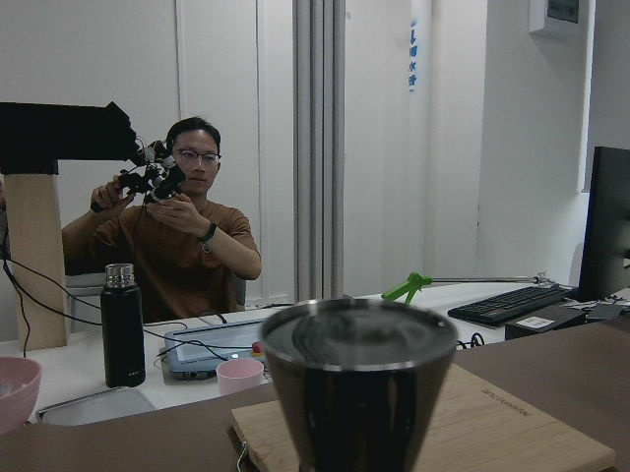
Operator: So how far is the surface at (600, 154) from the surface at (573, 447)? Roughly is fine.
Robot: 62 cm
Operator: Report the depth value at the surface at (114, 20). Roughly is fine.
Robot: 217 cm
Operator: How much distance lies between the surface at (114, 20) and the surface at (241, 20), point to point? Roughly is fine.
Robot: 63 cm
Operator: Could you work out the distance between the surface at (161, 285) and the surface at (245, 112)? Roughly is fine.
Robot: 130 cm
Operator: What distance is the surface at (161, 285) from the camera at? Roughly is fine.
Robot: 150 cm
